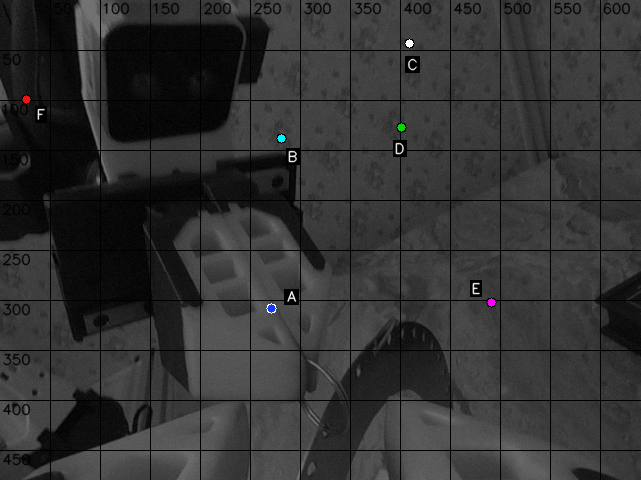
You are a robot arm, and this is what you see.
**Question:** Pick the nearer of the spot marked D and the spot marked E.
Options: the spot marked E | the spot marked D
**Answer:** the spot marked E

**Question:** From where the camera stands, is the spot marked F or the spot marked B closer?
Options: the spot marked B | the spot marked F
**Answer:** the spot marked F

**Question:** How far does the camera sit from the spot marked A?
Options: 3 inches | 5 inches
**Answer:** 5 inches

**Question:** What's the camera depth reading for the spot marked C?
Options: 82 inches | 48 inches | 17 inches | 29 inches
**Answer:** 29 inches

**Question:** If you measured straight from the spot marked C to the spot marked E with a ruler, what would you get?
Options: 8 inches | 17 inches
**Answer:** 17 inches

